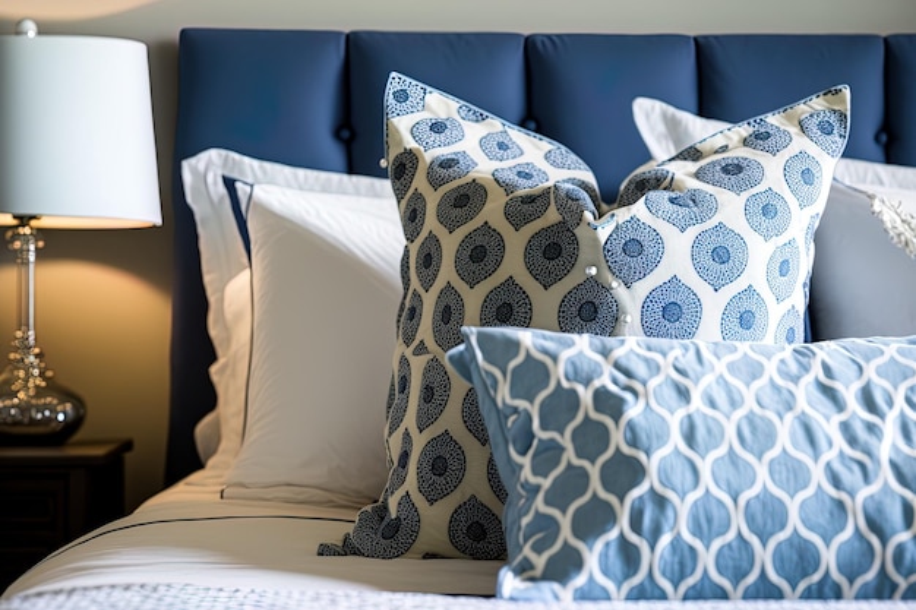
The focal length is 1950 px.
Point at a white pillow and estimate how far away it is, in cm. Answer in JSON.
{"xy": [234, 264], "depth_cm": 250.2}
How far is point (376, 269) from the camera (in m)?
2.27
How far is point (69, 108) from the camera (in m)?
2.47
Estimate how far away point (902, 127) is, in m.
2.63
